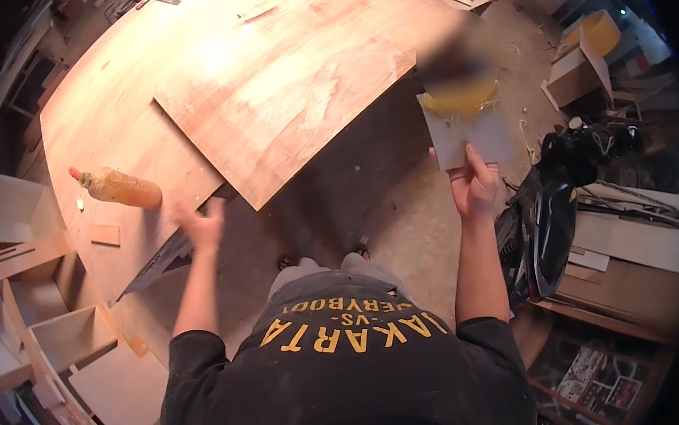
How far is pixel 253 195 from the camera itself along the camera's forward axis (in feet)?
2.028

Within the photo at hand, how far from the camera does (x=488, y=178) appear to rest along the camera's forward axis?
32.5cm

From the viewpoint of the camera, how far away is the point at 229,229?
1.368m

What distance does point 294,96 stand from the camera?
0.652 meters

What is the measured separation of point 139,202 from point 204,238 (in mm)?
256

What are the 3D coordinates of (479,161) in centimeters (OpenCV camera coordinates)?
(21.7, -7.7, 33.8)

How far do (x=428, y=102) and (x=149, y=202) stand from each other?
70.4cm

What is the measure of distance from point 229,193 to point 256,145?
0.337m

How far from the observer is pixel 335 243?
4.909 feet

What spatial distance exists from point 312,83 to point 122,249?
0.809 metres

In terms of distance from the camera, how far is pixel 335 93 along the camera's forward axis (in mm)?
662

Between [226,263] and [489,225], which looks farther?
[226,263]

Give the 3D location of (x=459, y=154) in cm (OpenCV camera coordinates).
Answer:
(19.2, -9.1, 35.9)

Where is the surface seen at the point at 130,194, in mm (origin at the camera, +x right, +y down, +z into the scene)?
(-516, -44, 462)

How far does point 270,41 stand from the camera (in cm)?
64.9

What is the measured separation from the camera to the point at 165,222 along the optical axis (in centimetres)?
61.1

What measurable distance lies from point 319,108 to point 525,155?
2071 mm

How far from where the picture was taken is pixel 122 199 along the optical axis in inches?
17.52

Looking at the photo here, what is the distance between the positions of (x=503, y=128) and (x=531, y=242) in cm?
128.5
